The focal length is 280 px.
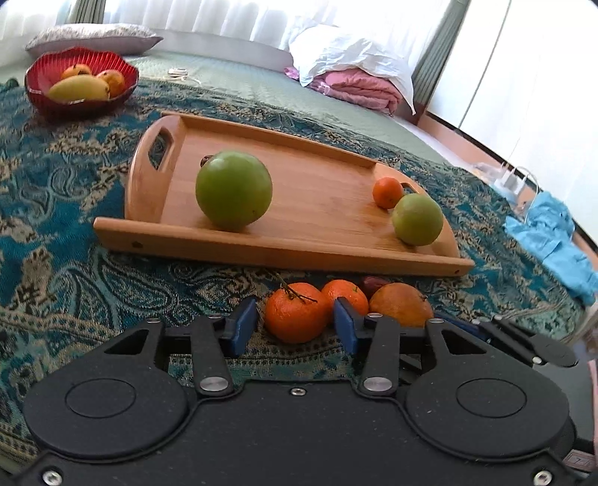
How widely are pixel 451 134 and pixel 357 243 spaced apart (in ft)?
5.01

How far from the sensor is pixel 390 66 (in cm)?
125.9

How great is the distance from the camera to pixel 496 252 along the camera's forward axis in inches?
16.03

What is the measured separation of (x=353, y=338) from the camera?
0.316 ft

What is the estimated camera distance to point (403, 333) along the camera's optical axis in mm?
93

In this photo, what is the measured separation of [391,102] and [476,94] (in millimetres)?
511

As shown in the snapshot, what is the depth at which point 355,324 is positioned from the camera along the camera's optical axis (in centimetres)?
10.3

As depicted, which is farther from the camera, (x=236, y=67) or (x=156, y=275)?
(x=236, y=67)

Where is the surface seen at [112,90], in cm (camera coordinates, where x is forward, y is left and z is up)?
(33.9, 30.6, 24.1)

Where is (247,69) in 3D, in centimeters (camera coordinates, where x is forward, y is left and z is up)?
(120.5, 25.4, 83.5)

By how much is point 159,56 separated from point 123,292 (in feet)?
4.28

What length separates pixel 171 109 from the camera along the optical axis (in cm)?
39.9

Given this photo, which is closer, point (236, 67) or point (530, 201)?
point (530, 201)

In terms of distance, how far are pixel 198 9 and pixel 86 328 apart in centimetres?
171.4

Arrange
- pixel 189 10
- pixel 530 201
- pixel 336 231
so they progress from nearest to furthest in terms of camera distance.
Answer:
1. pixel 336 231
2. pixel 530 201
3. pixel 189 10

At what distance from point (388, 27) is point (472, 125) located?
850 millimetres

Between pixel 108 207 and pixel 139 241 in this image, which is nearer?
pixel 139 241

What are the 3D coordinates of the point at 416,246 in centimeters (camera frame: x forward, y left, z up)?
(30.2, -13.6, -1.3)

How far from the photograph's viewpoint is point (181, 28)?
1.16 meters

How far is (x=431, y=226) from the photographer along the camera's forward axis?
10.64 inches

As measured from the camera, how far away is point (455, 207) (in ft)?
1.69

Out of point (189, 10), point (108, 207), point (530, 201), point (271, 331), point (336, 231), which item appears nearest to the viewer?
point (271, 331)

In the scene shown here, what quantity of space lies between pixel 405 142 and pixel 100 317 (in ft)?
3.31
